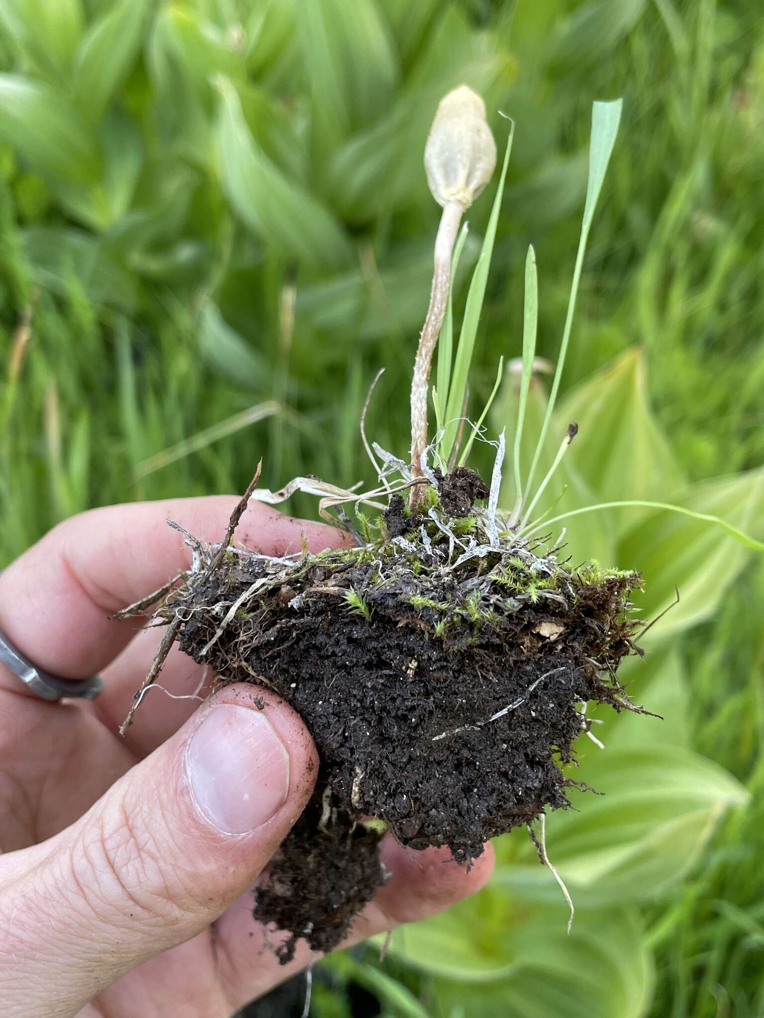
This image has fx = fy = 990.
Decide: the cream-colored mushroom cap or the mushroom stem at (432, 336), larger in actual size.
The mushroom stem.
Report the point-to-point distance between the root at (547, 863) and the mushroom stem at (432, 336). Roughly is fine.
3 inches.
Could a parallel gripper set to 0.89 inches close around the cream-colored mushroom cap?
Yes.
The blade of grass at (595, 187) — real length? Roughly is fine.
2 inches.
